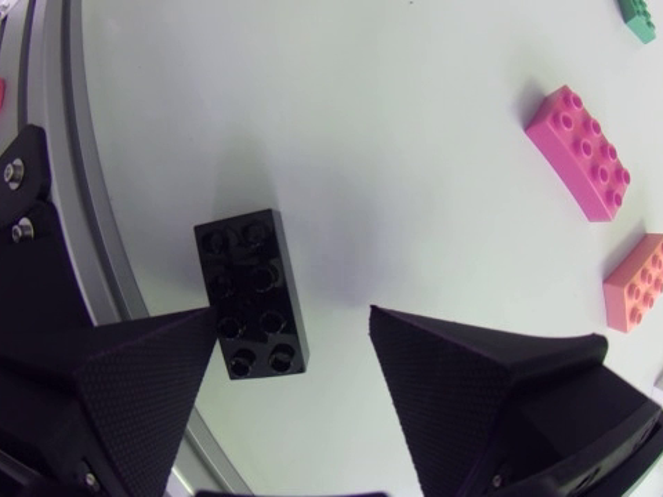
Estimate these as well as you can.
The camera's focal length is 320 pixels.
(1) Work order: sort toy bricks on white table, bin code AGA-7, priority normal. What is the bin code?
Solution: AGA-7
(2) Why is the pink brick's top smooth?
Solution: It isn't smooth; it has studs.
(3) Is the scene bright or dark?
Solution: Brightly lit
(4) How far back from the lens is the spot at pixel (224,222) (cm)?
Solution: From the lens, the spot at pixel (224,222) is about 11.1 centimetres away.
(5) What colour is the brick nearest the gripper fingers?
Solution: Black
